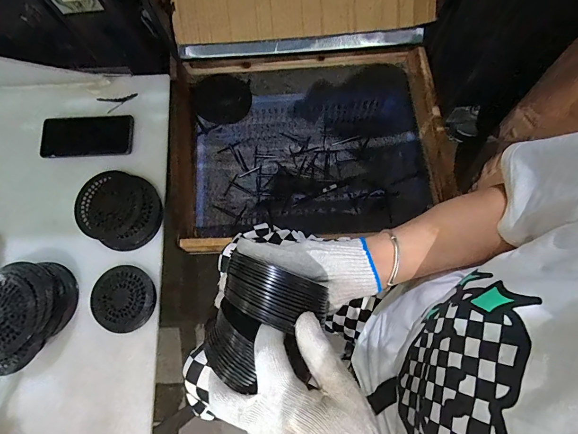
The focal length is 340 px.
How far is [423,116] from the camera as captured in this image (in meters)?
0.720

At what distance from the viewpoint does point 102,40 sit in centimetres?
60.9

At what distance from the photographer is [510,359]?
22.1 centimetres

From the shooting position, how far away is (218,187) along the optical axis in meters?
0.750

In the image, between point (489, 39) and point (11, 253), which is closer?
point (11, 253)

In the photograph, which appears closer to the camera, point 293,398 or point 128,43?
point 293,398

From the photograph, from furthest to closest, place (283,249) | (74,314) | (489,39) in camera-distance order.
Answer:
(489,39) > (74,314) > (283,249)

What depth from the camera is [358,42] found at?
70.7cm

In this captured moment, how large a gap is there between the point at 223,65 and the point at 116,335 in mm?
584

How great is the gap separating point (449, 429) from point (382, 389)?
0.518 feet

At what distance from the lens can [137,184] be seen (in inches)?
23.05

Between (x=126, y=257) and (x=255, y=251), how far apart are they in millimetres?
307

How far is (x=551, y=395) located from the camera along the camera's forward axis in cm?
19.1

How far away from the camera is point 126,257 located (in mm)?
559

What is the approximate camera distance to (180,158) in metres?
0.696

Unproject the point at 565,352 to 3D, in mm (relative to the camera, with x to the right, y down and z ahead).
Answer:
(154, 75, 190)

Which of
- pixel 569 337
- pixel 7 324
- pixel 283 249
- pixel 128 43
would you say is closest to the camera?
pixel 569 337

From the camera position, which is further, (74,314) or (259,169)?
(259,169)

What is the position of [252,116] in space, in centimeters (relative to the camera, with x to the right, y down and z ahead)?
(-8.7, -24.0, 81.5)

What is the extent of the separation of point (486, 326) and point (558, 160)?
6.32 inches

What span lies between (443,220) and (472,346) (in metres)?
0.160

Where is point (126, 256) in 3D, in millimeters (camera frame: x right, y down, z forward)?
(-266, 64, 560)

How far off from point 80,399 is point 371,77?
86.5cm
